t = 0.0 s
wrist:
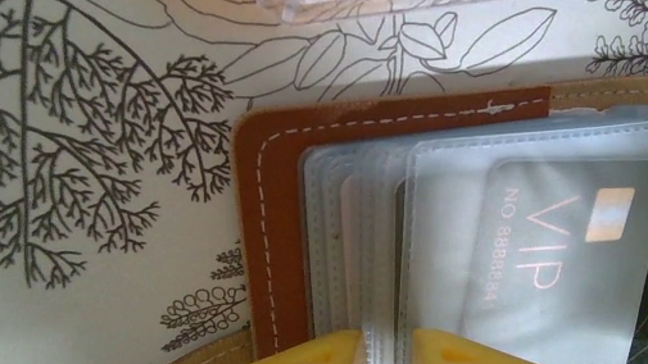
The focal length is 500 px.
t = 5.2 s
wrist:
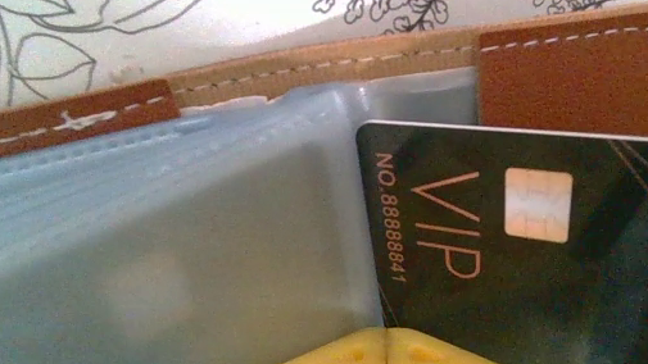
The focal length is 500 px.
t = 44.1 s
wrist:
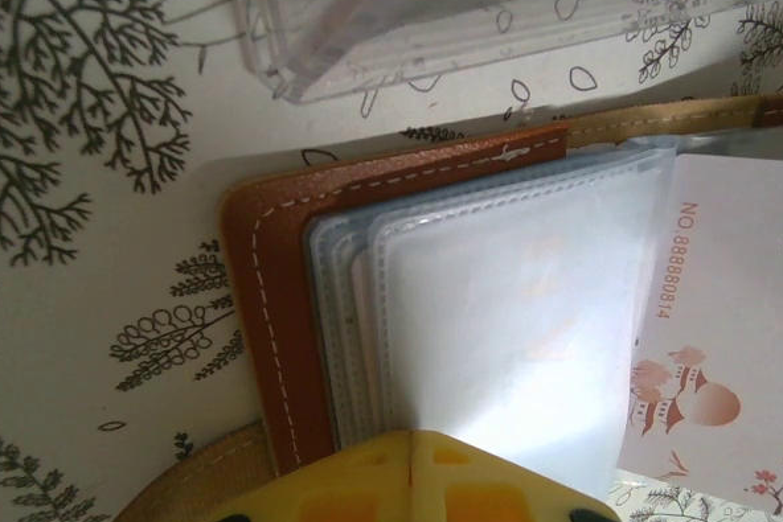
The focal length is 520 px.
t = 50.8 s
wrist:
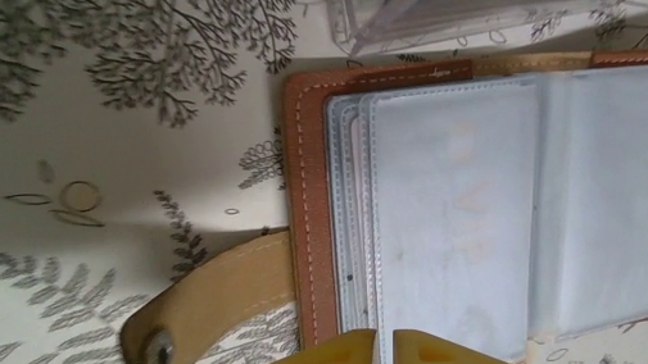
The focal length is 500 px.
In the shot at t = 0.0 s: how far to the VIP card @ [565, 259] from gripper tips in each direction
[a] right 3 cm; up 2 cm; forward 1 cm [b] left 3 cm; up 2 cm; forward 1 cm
[a] right 3 cm; up 2 cm; forward 1 cm
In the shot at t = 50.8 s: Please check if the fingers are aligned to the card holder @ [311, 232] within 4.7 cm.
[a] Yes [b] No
[a] Yes
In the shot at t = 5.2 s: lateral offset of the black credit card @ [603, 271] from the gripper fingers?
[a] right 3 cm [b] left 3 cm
[a] right 3 cm
